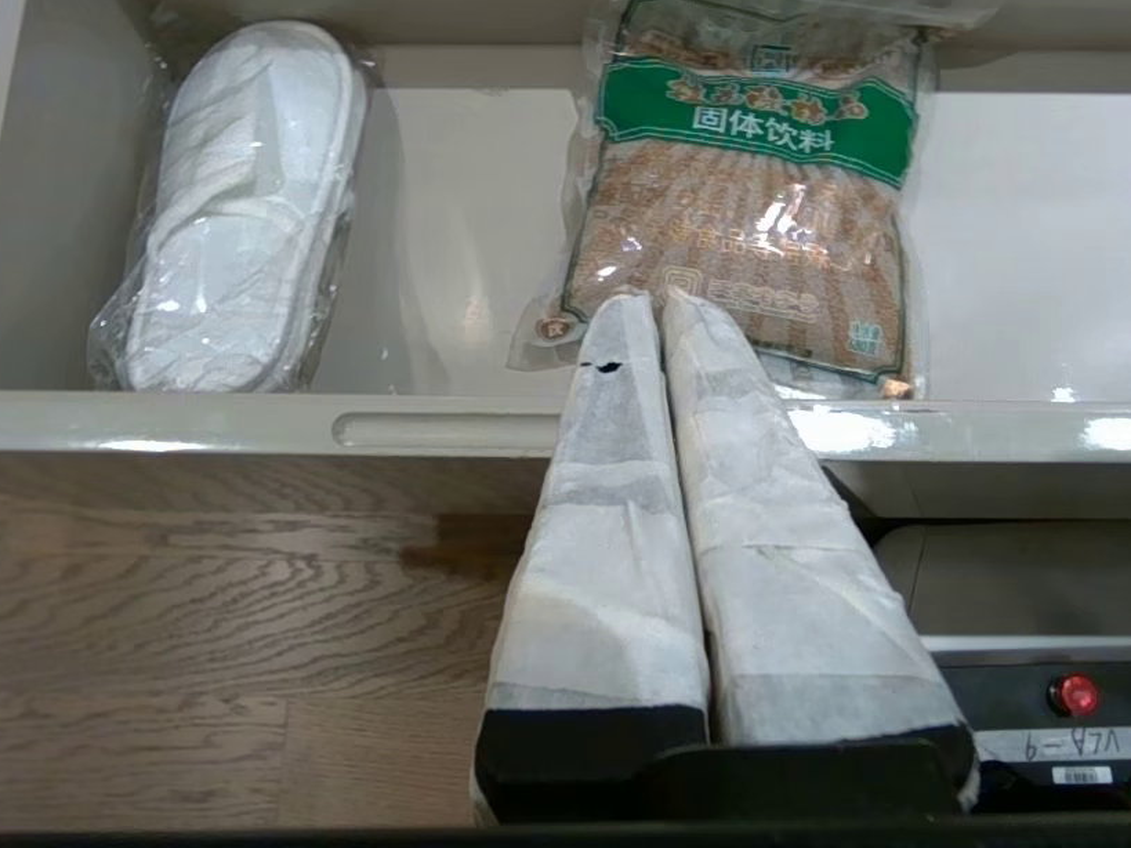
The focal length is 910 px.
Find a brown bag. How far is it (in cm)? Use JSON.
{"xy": [750, 184], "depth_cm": 51.4}
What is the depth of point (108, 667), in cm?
86.5
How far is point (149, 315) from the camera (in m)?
0.442
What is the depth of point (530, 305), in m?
0.548
